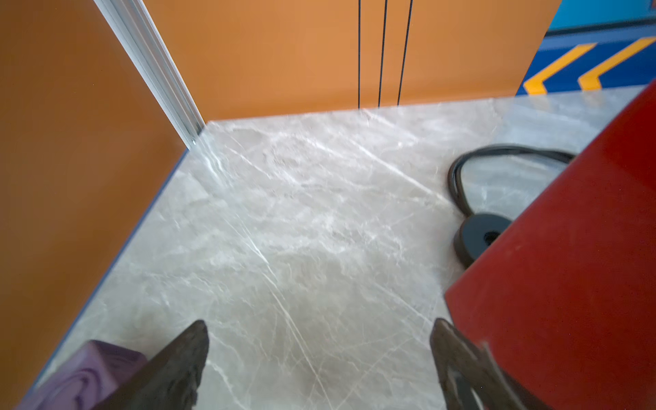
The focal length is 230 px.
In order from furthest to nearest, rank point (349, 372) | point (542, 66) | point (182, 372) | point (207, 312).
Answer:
1. point (542, 66)
2. point (207, 312)
3. point (349, 372)
4. point (182, 372)

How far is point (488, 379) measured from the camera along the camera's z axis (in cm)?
6.4

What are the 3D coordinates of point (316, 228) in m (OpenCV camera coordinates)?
(-0.005, 0.030, 0.268)

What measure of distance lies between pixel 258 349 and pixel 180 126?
0.424m

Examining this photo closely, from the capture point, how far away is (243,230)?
11.04 inches

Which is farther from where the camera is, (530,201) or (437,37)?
(437,37)

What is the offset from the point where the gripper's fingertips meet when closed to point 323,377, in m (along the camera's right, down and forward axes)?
(0.002, 0.078, 0.084)

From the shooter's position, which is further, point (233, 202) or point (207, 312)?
point (233, 202)

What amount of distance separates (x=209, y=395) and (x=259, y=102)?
16.55 inches

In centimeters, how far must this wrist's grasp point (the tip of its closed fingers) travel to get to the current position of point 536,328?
11.3

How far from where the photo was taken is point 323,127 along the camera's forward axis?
397mm

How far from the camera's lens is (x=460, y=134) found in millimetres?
342

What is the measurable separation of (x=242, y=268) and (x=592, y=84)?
2.052 ft

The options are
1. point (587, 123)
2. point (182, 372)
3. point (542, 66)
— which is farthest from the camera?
point (542, 66)

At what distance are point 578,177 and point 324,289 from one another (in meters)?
0.187

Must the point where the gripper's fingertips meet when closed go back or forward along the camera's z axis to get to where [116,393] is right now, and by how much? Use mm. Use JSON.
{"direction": "back", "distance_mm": 34}

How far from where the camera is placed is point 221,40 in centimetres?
37.2

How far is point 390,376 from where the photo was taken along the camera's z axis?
175mm

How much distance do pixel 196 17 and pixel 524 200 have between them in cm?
50.4

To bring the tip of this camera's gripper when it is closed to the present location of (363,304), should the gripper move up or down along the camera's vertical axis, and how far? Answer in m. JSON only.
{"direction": "down", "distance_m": 0.038}

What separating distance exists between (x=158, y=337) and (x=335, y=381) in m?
0.167

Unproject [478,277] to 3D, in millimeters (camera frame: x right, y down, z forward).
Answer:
(110, 50, 160)

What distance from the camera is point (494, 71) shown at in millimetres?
387

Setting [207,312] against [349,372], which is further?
[207,312]

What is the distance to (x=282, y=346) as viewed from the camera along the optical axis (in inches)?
7.73

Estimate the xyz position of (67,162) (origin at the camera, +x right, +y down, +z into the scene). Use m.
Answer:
(-0.288, -0.042, 0.260)

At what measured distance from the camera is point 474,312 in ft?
0.541
